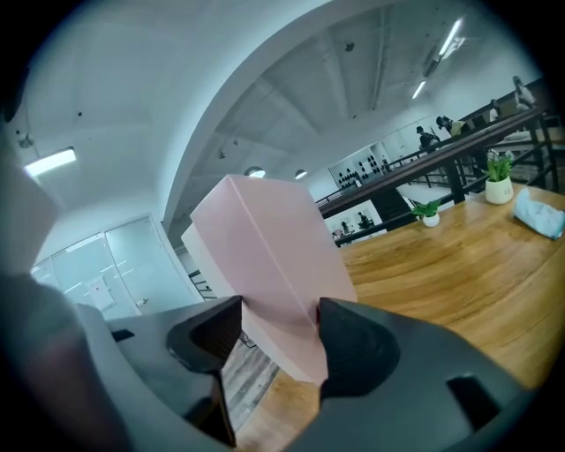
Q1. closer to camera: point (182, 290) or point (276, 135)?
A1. Point (182, 290)

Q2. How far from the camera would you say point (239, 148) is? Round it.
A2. 3.4 m

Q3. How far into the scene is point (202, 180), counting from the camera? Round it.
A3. 3.5 m

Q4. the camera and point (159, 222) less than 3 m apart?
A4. Yes

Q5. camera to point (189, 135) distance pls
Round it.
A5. 1.0 m

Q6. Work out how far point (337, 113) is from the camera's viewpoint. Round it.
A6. 3.7 m

